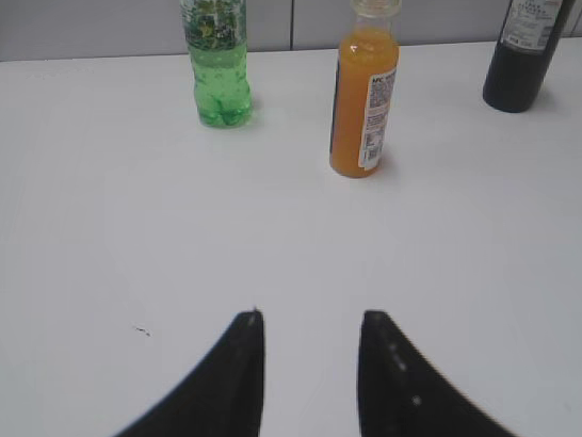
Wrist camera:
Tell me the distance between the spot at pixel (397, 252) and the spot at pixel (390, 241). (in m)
0.013
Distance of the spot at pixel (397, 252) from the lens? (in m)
0.457
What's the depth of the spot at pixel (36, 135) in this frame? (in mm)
548
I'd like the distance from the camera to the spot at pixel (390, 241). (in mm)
466
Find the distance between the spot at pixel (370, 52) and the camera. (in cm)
42.3
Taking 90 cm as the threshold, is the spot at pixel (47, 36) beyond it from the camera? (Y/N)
N.
